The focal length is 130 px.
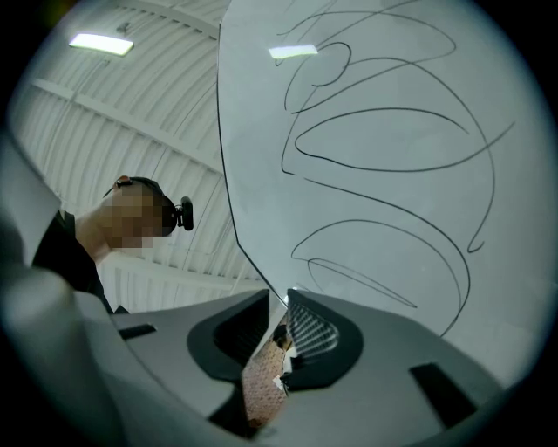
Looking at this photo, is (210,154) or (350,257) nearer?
(350,257)

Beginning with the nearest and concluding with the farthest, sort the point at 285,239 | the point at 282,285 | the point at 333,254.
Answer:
the point at 333,254
the point at 285,239
the point at 282,285

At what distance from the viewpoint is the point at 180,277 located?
1.470 m

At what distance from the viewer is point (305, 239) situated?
19.4cm

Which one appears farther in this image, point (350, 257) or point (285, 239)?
point (285, 239)

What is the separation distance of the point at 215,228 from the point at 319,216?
182.6 cm

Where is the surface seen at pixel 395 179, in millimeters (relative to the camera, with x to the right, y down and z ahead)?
(91, -32, 79)

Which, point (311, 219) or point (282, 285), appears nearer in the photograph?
point (311, 219)

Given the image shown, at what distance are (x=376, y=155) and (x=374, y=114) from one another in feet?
0.112

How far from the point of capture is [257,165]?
257mm

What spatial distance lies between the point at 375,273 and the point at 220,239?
1.953 m

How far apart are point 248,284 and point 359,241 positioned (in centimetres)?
242.2

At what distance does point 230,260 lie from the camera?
2.002 meters

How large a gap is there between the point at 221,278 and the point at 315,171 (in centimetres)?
224.7

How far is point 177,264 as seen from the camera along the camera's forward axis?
154.3 centimetres

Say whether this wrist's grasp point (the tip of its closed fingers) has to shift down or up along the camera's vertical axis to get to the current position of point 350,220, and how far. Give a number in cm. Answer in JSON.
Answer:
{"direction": "up", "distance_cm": 5.4}

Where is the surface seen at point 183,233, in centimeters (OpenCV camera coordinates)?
(-122.6, 15.7, 151.0)

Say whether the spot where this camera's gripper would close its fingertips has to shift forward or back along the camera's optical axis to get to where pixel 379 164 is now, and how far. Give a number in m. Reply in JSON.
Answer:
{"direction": "back", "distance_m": 0.021}

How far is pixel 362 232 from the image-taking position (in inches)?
4.55

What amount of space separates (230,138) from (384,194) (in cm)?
43.0

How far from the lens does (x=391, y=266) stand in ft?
0.311

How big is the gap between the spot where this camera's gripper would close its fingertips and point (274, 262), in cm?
21.6

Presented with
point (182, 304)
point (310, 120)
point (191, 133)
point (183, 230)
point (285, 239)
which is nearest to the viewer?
point (310, 120)

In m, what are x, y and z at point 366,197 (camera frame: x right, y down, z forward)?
(0.080, -0.021, 0.103)

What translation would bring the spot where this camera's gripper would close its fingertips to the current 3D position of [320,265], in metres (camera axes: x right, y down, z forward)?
(0.069, 0.011, 0.073)

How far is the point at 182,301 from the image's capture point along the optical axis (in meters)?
1.678

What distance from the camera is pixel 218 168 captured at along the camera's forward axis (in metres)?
1.385
